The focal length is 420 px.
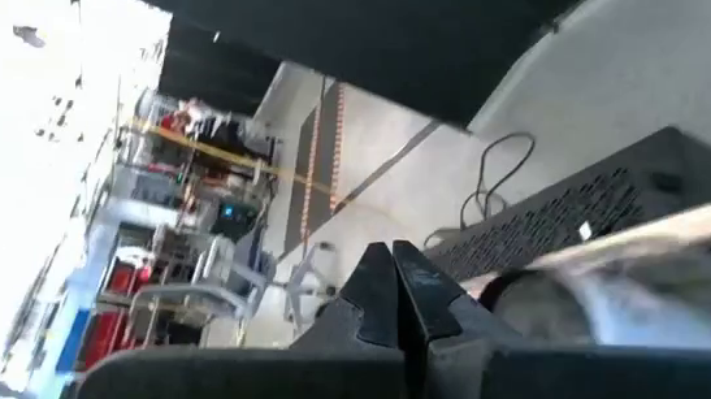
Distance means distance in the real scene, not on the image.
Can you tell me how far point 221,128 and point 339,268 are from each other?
3495 mm

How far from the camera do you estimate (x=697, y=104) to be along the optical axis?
3.535ft

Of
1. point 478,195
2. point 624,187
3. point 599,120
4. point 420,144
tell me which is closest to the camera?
point 624,187

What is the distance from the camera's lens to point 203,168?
501.9 cm

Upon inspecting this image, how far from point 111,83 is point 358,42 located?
4533 millimetres

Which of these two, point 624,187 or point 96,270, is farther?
point 96,270

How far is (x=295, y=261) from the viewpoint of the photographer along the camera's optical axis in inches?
137.74

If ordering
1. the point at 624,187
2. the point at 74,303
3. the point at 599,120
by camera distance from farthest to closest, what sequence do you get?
the point at 74,303, the point at 599,120, the point at 624,187

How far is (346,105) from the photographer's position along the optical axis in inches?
139.72

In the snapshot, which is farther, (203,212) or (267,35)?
(203,212)

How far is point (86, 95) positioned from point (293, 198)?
9.141 feet

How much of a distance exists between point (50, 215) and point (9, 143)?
0.85 metres

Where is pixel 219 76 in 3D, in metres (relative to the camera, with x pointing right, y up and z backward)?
(-1.934, 1.750, -5.890)

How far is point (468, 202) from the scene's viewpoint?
1776mm

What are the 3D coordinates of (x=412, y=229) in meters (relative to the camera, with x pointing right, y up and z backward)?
(0.281, -0.147, -2.105)

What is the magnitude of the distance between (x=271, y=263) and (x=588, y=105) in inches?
82.95

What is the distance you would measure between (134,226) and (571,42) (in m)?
4.86

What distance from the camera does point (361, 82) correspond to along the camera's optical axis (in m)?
1.67

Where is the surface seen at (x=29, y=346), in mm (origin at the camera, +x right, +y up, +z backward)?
(-3392, -1526, -4268)

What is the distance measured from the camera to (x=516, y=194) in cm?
155.2

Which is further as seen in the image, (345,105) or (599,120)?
(345,105)

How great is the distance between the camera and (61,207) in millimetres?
4598

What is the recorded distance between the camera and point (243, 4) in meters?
1.39
